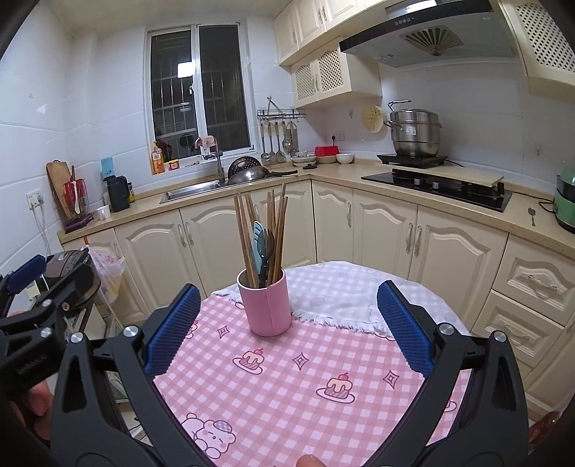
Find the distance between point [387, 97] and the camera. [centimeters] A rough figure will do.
About 130 centimeters.
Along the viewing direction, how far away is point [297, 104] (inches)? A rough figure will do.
71 inches.
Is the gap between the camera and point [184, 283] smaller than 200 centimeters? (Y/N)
Y
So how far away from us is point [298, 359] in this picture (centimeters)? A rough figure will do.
Estimated at 30 centimeters.
